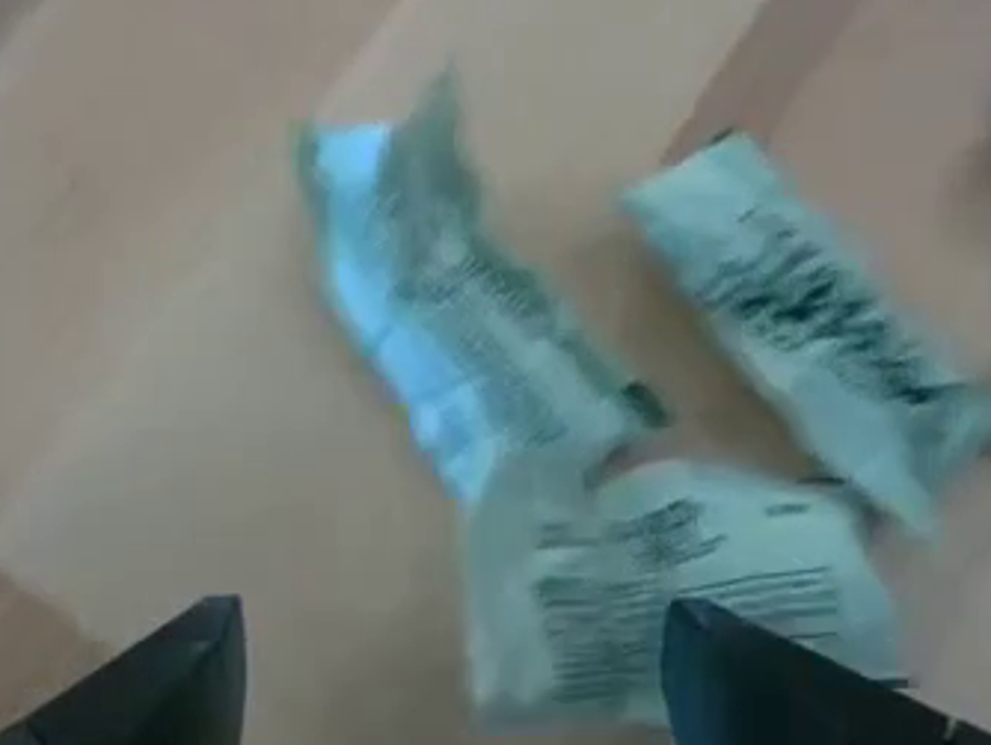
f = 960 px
If you nudge a selection box from the pale green packet at (458, 319) to the green-white paper packet at (841, 357) on this image using arrow keys, do you press right or left?
Right.
Would light from a torch held at the pale green packet at (458, 319) have to travel right or left across the picture to reach the green-white paper packet at (841, 357)?
Right.
